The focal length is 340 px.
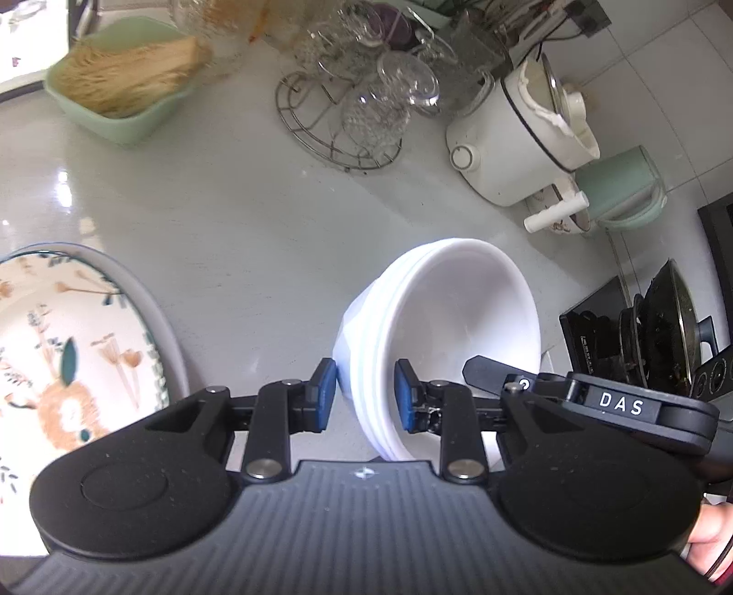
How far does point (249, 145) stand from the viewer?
0.305 m

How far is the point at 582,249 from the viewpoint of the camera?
0.662 m

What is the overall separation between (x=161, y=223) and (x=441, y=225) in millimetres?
311

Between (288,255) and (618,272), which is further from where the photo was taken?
(618,272)

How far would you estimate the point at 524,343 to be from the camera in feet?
0.609

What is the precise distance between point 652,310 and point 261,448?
711mm

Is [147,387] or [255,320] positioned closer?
[147,387]

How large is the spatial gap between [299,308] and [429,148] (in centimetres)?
30.7

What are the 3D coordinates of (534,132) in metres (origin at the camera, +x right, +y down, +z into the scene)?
(0.208, -0.192, 0.357)

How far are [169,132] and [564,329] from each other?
0.610m

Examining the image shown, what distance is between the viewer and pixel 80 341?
0.530ft

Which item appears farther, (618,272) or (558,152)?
(618,272)

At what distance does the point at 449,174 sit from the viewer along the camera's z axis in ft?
1.495

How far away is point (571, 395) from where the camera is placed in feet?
0.458

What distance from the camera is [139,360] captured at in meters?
0.174

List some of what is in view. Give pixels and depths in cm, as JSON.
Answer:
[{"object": "stacked white bowls", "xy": [440, 330], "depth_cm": 19.9}, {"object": "table", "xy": [229, 220], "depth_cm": 27.4}]

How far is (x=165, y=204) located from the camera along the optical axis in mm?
247

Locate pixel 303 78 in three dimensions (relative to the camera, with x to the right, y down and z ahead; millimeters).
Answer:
(-79, -261, 367)
